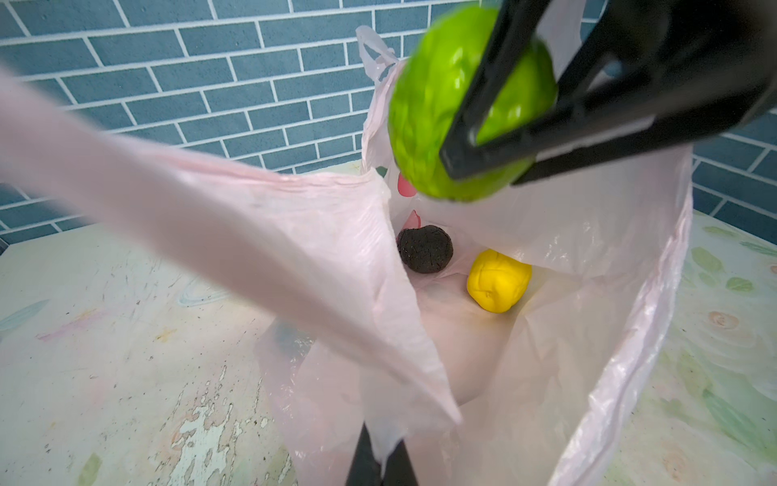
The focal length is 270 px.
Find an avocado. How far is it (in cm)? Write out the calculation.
Position in the image: (423, 250)
Endpoints: (422, 227), (429, 273)
Apparent size = sqrt((429 - 422)^2 + (273 - 227)^2) = 47 px
True size: about 5.4 cm
Distance = focal length * true size / apparent size = 270 * 5.4 / 47 = 31.0 cm
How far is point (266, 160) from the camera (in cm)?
61.6
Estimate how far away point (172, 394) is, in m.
0.285
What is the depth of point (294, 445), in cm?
24.6
